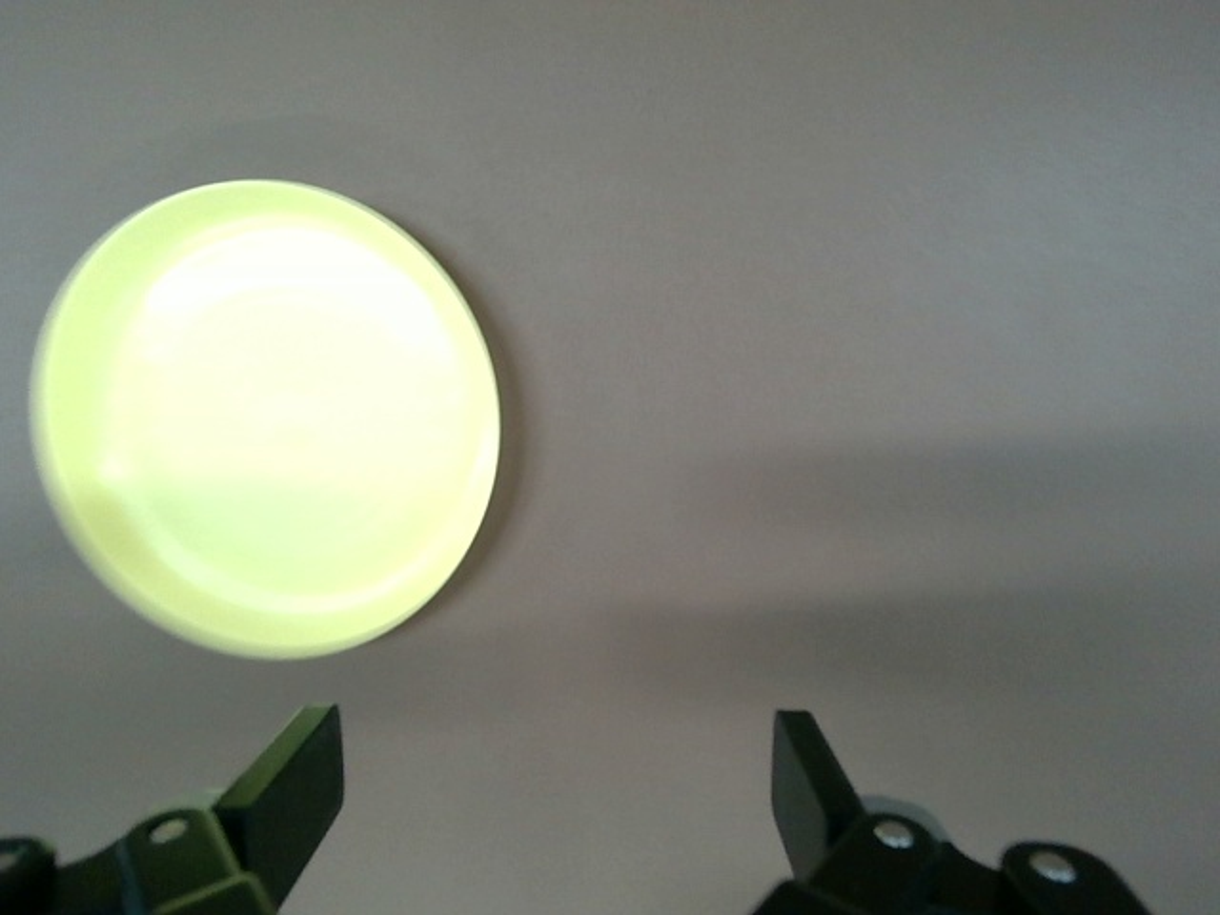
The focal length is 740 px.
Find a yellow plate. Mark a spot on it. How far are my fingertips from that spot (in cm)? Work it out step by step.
Where the fingertips would meet: pixel (566, 729), depth ≈ 16.4 cm
Yellow plate: pixel (264, 405), depth ≈ 30.0 cm
Forward = object depth − fingertip depth = 30.0 − 16.4 = 13.6 cm
Right of the fingertips ≈ -13.2 cm
Down from the fingertips ≈ -8.2 cm
Total distance = √(forward² + right² + down²) = √(13.6² + (-13.2)² + (-8.2)²) = 20.7 cm
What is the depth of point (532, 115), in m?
0.284
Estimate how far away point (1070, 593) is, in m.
0.291
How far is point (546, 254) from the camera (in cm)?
29.0
